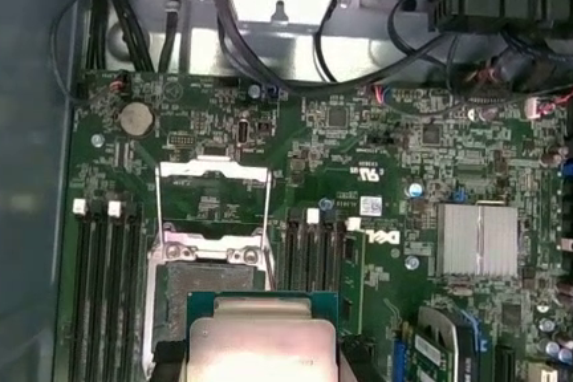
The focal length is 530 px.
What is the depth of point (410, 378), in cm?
29.4
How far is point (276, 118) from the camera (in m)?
0.324
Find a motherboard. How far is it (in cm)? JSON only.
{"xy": [212, 183], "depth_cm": 32.1}
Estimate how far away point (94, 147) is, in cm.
32.3
